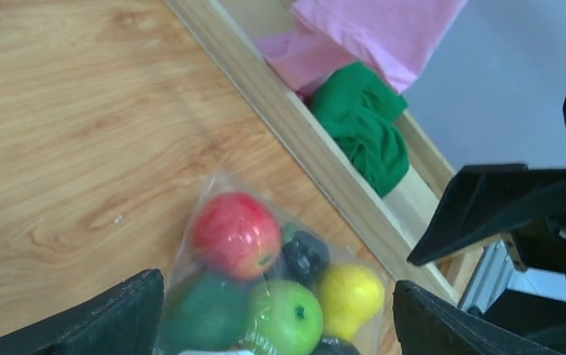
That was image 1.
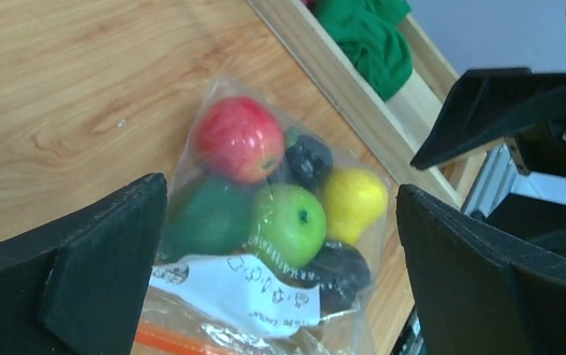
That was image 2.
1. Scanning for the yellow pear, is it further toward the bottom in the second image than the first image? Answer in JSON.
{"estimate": "no"}
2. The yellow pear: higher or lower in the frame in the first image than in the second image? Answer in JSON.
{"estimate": "lower"}
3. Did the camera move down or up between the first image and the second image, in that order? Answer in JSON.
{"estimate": "down"}
